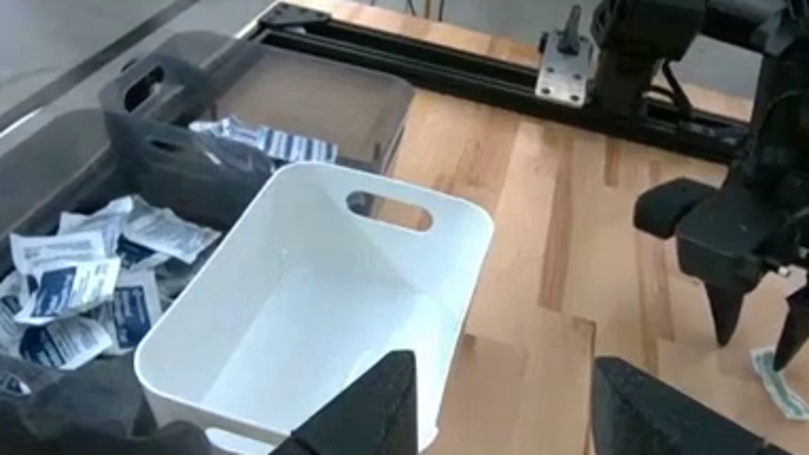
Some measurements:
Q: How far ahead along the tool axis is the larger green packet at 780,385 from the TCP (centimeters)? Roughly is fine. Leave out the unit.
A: 31
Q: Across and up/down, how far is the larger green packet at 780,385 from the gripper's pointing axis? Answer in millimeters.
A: 214 right; 181 down
